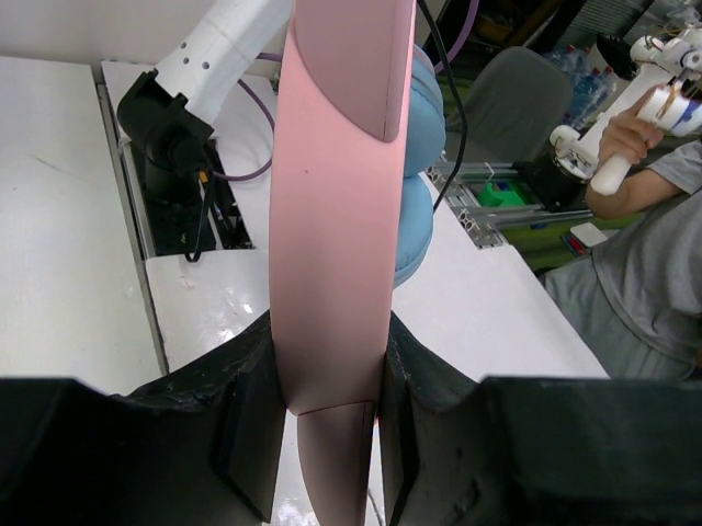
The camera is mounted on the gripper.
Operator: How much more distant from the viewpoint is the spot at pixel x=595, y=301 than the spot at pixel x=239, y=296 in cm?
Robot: 33.5
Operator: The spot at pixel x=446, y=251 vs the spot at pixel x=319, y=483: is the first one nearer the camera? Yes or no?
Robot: No.
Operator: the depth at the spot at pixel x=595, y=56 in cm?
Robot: 354.7
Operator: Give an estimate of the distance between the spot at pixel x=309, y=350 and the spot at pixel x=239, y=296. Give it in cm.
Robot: 40.8
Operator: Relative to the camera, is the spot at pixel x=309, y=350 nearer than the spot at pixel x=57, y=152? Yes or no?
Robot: Yes.
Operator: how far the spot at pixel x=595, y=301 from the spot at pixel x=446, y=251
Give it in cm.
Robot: 36.3
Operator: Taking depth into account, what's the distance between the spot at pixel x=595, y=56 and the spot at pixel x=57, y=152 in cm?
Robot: 417.6
